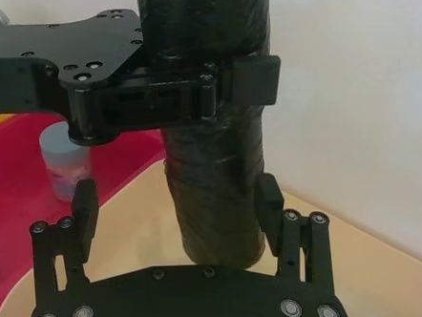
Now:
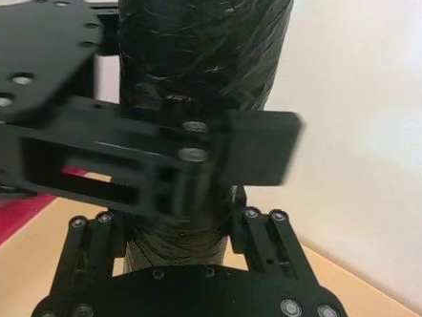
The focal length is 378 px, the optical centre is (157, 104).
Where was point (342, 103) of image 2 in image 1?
[374, 86]
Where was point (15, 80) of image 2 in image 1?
[90, 66]
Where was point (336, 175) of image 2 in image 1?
[377, 155]
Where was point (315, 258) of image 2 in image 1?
[365, 238]
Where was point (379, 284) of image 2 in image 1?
out of view
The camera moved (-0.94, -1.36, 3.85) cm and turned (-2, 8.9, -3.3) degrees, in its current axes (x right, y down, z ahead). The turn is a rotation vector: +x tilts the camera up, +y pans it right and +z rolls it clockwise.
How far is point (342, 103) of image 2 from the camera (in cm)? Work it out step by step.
In image 1: (374, 86)
Lens distortion: small
With the camera's turn undone = (374, 86) rotated by (2, -8.9, 3.3) degrees = (303, 85)
Disparity in x = 303 - 342 = -39 px
Pixels from centre = 303 - 157 = 146 px
Depth = (focal length * move right - pixels from centre * move ahead) / disparity = (378 * (-0.94) - 146 * 3.85) / (-39) = (-355.32 - 562.1) / (-39) = -917.42 / (-39) = 23.5 cm
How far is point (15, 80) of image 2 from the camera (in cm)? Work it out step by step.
In image 1: (90, 66)
Lens distortion: small
With the camera's turn undone = (90, 66) rotated by (2, -8.9, 3.3) degrees = (30, 45)
Disparity in y = 45 - 80 = -35 px
Pixels from centre = 45 - 104 = -59 px
Depth = (focal length * move down - pixels from centre * move ahead) / disparity = (378 * (-1.36) - (-59) * 3.85) / (-35) = (-514.08 - (-227.15)) / (-35) = -286.93 / (-35) = 8.2 cm
